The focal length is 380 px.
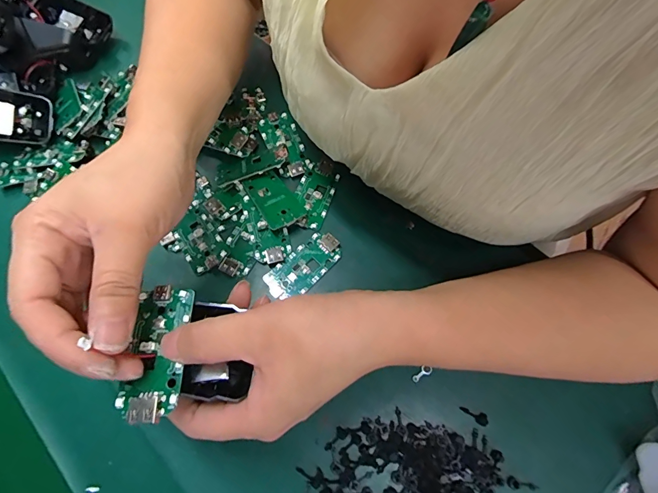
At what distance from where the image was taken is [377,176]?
229mm

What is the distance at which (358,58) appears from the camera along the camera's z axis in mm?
192

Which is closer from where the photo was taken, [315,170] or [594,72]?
[594,72]

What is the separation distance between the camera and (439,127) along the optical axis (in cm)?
17.5

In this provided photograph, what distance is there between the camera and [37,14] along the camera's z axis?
1.142ft

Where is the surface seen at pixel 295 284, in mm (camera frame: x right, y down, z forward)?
(-26, 29, 291)

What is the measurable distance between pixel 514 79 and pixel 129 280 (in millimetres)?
183

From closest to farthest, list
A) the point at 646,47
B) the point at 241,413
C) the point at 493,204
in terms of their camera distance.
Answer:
the point at 646,47 < the point at 241,413 < the point at 493,204

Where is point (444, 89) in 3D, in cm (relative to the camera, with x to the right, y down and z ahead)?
(4.9, -6.7, 15.9)

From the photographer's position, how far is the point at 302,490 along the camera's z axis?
244 mm

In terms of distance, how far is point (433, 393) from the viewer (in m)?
0.263

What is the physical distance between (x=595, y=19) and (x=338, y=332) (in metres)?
0.149

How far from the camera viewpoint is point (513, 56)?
139mm

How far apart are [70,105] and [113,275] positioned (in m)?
0.260

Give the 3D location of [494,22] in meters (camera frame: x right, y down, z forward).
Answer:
(0.061, -0.082, 0.138)

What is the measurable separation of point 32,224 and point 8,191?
0.217m

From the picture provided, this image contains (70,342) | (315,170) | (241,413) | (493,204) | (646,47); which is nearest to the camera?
(646,47)

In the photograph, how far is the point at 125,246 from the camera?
0.172 meters

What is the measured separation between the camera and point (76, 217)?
6.68 inches

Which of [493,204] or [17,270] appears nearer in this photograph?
[17,270]

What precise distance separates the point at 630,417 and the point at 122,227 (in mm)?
327

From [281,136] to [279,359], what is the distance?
221 mm

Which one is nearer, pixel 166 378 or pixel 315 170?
pixel 166 378
